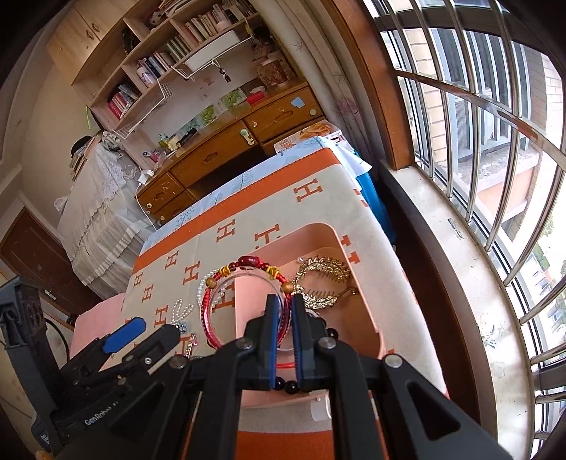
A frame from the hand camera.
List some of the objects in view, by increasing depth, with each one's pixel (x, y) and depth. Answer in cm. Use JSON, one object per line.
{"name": "gold hair clip", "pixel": [334, 270], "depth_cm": 24.1}
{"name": "white wire basket", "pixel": [166, 91], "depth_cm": 91.4}
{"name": "wooden desk", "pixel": [192, 172], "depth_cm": 104.3}

